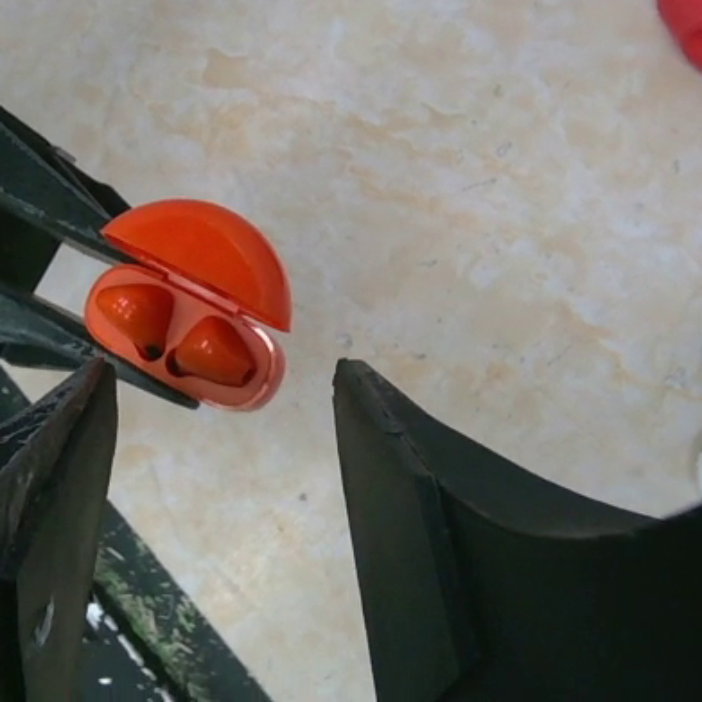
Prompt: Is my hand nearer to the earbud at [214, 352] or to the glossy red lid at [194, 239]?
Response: The earbud

